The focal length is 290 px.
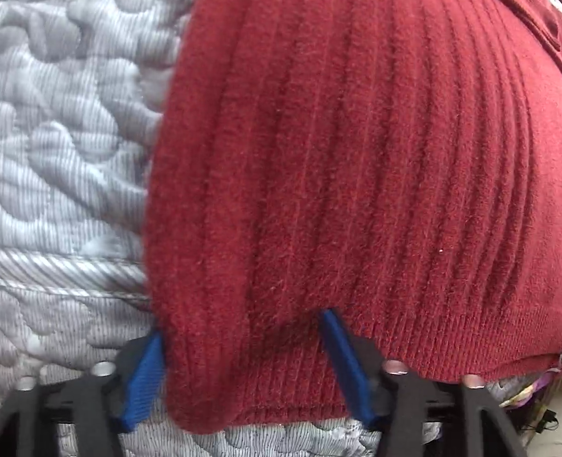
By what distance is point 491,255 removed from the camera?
15.3 cm

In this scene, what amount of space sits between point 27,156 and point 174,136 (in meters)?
0.069

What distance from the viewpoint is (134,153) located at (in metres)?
0.102

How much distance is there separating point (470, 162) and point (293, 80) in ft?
0.364

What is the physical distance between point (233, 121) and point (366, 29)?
0.084 meters

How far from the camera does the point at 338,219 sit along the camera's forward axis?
0.122m

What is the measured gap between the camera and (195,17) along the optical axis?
88 millimetres

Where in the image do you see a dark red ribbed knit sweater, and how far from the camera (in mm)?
(366,144), 121 mm

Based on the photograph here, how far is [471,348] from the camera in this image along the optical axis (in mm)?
163

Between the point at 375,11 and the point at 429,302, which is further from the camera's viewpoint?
the point at 429,302

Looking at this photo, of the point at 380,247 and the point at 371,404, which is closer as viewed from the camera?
the point at 371,404

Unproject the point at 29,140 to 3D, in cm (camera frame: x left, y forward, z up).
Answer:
(10.6, 8.2, 4.0)

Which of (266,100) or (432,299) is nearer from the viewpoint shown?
(266,100)

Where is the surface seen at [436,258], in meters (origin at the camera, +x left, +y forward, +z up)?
(-0.087, 0.142, -0.016)

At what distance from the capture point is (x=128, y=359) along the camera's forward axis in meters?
0.074

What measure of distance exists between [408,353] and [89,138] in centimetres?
19.7

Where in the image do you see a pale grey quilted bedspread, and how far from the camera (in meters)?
[17,130], 0.079 meters

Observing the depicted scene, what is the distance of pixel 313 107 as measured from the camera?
0.366 feet

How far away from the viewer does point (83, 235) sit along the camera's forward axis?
0.323 feet
